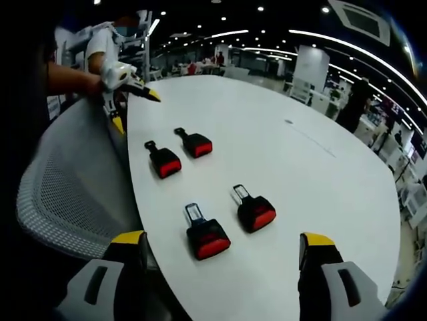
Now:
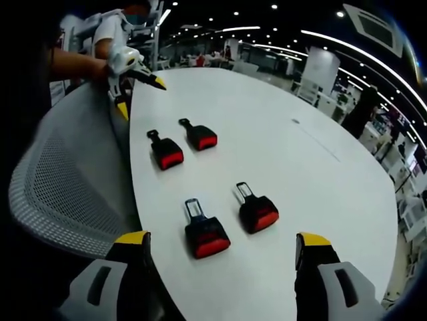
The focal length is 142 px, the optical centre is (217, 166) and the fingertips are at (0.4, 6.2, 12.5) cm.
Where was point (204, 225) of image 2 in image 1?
[204, 227]
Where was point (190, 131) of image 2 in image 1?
[186, 139]
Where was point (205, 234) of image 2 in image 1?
[206, 235]
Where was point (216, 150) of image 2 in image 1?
[212, 156]
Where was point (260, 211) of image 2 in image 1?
[257, 211]
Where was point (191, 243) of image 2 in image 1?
[192, 245]
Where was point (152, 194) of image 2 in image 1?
[153, 202]
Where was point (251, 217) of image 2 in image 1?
[249, 216]
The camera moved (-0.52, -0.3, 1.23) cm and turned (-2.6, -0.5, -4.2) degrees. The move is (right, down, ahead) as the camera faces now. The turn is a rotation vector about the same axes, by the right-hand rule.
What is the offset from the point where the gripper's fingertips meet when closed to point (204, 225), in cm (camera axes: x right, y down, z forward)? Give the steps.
In image 1: (204, 227)
Lens distortion: small
Without the rotation = (204, 227) rotated by (2.6, 0.5, 4.2) degrees = (201, 218)
Disparity in y = 218 - 225 = -7 px, too small to triangulate
Estimated depth ≈ 17.4 cm
Right of the camera ≈ -1.7 cm
Down from the camera ≈ 7.8 cm
Offset = (right, down, depth) - fingertips = (-1.7, 7.8, 17.4) - (0.4, 6.2, 12.5) = (-2.1, 1.6, 4.9) cm
If I closed now, would that point be between the fingertips? no
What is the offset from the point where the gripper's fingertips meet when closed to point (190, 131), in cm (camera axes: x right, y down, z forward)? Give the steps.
In image 1: (186, 139)
Lens distortion: small
Without the rotation = (186, 139) rotated by (2.6, 0.5, 4.2) degrees = (189, 130)
Disparity in x = 189 - 190 = -1 px, too small to triangulate
Estimated depth ≈ 31.9 cm
Right of the camera ≈ -6.3 cm
Down from the camera ≈ -8.0 cm
Offset = (right, down, depth) - fingertips = (-6.3, -8.0, 31.9) - (0.4, 6.2, 12.5) = (-6.7, -14.2, 19.4) cm
If I closed now, would that point be between the fingertips? no
